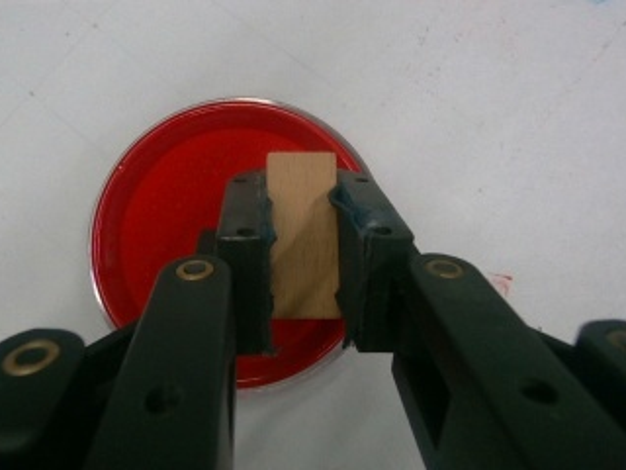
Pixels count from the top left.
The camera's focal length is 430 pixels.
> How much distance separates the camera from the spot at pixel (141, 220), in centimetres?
11.1 cm or so.
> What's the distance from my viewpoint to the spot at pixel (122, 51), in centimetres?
Around 13.1 cm.
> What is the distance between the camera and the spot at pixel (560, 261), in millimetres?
126 mm or so.
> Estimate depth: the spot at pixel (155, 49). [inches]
The camera is 5.2 in from the spot at pixel (155, 49).
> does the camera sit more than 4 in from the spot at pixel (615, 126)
Yes.
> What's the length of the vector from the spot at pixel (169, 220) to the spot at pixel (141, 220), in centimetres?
They're about 0.7 cm apart.
